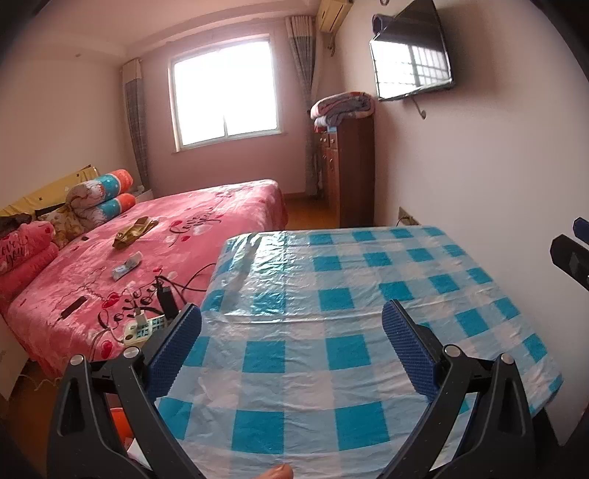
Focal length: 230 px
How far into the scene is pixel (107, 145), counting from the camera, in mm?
About 1978 mm.
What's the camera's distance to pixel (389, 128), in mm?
I'd say 1257 mm.
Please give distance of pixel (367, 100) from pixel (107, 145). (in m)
About 2.985 m, straight-line.
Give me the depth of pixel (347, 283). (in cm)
Depth: 40.9 cm.
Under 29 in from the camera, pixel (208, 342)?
Yes
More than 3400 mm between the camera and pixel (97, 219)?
No
